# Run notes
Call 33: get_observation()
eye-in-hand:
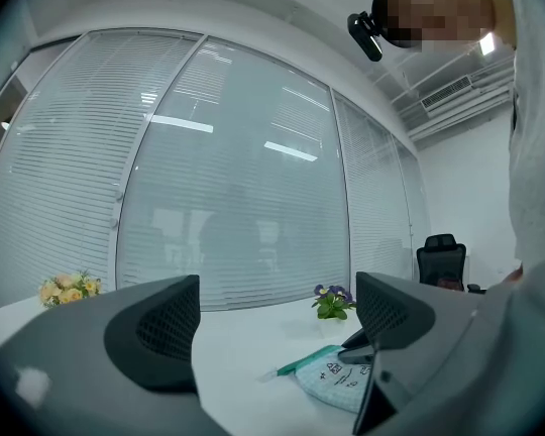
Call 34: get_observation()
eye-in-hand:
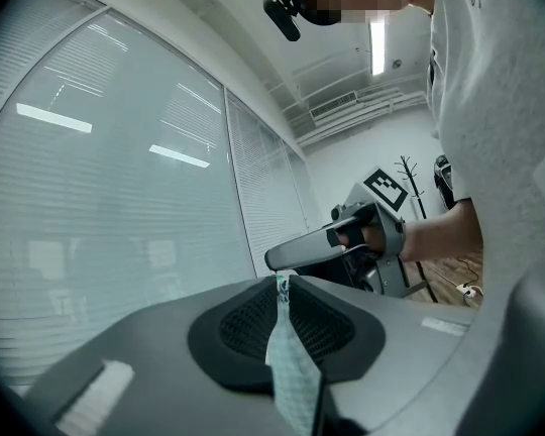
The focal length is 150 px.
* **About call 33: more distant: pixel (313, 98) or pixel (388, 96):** pixel (388, 96)
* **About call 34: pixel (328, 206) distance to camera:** 276 centimetres
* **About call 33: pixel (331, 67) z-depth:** 107 centimetres
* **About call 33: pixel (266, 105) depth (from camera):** 70 centimetres
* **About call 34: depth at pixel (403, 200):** 14 centimetres
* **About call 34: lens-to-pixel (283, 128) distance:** 217 centimetres
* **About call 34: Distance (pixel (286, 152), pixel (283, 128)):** 56 centimetres
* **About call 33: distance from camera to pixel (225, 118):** 61 centimetres
